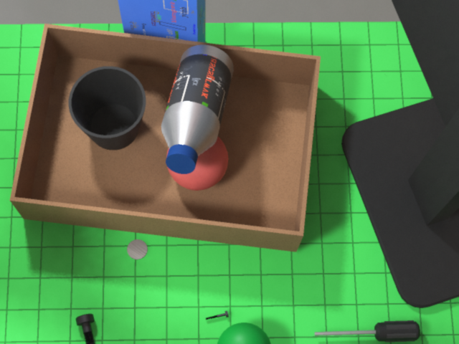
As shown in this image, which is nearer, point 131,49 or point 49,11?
point 131,49

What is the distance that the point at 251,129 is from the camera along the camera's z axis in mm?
1055

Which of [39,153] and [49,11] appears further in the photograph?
[49,11]

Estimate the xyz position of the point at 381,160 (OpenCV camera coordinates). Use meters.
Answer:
(0.170, -0.013, 1.041)

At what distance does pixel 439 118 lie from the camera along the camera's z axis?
1057mm

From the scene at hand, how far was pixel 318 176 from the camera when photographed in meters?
1.044

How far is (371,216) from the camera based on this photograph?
1022mm

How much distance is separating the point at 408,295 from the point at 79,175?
1.249ft

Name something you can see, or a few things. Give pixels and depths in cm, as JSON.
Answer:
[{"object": "cup", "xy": [108, 106], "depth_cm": 105.5}, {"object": "screwdriver", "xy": [385, 331], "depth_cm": 97.3}]

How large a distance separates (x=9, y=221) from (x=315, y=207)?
13.22 inches

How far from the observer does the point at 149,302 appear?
997 millimetres

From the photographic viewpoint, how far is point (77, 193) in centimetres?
102.8

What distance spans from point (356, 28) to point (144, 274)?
14.96 inches

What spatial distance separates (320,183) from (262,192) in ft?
0.220

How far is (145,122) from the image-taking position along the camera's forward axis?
1055mm

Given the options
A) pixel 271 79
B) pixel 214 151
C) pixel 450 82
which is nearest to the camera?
pixel 450 82

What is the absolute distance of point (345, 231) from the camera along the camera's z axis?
102.5cm

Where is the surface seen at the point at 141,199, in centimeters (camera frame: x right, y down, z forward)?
(-9.7, 3.0, 102.8)
